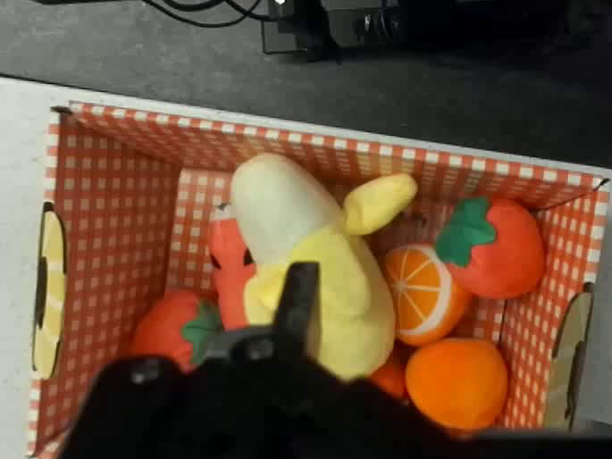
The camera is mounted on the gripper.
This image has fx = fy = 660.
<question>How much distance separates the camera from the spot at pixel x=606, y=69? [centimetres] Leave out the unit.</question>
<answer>113</answer>
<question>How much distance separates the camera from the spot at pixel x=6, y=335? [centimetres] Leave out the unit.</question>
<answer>46</answer>
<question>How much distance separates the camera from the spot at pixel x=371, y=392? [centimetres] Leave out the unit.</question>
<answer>10</answer>
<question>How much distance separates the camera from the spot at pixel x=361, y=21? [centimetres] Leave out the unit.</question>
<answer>118</answer>
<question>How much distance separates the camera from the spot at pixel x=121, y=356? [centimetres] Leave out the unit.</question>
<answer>40</answer>
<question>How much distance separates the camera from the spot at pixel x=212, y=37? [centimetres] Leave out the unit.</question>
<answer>127</answer>
